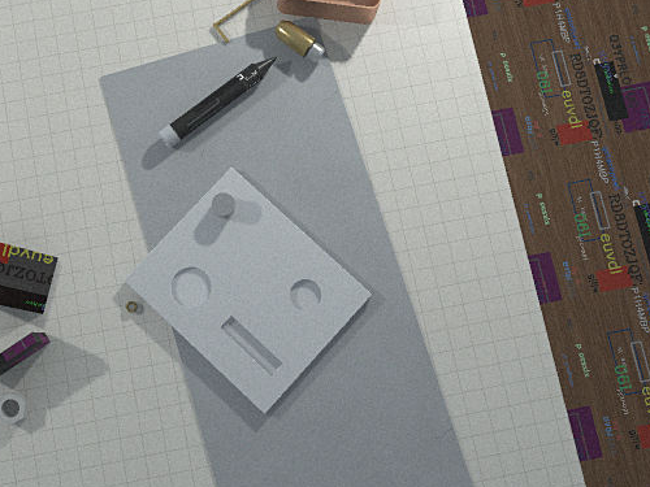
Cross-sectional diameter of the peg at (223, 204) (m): 0.022m
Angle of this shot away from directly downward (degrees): 9°
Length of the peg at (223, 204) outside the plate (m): 0.017m
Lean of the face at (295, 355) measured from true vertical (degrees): 90°
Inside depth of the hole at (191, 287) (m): 0.003m
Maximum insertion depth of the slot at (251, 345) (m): 0.004m
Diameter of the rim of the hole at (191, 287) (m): 0.038m
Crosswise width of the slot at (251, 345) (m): 0.016m
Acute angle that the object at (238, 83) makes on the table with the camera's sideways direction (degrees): 39°
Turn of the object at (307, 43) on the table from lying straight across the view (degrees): 37°
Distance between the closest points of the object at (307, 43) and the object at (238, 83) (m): 0.016m
